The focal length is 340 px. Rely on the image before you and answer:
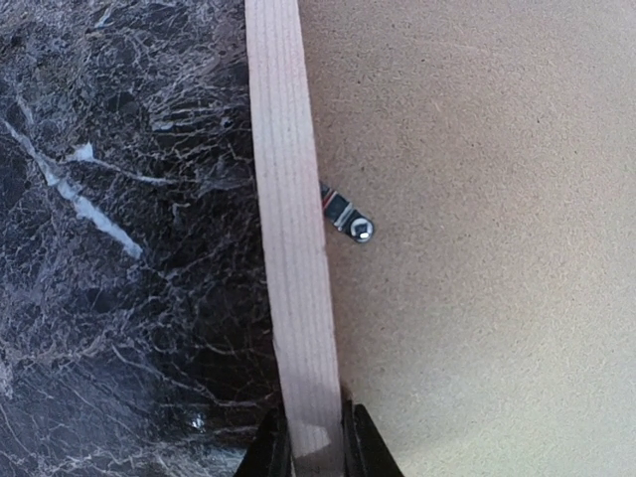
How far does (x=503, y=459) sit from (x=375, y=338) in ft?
0.287

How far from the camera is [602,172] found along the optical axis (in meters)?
0.108

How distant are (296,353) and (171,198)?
60mm

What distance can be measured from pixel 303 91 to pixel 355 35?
0.032m

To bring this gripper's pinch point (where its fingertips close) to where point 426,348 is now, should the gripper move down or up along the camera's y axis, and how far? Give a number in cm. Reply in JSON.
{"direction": "up", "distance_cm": 1.9}

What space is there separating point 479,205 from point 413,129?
1.30 inches

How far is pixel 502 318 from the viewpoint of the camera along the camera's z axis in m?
0.104

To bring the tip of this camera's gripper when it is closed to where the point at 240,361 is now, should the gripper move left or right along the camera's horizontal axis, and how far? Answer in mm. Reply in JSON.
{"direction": "left", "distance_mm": 24}

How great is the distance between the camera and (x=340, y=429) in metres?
0.076

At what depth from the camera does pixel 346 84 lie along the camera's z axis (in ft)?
0.330

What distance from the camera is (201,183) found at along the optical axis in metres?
0.101

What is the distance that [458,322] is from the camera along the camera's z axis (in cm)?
10.3

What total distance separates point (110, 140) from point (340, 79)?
0.078m

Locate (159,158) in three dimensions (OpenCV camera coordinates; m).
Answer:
(-0.048, -0.026, 0.099)

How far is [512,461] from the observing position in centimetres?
10.7

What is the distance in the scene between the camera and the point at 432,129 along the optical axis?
10.2 cm

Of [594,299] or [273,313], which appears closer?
[273,313]

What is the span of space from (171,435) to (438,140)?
0.137 meters

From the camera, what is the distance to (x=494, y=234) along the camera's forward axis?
0.104 meters

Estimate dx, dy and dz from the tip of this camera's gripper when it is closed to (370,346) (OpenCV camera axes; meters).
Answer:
(0.017, -0.021, 0.009)

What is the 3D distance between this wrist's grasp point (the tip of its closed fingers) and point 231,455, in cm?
4.0

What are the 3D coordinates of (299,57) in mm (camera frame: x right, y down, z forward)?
(-3, -56, 94)

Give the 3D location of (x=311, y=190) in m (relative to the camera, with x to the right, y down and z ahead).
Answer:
(0.001, -0.013, 0.090)
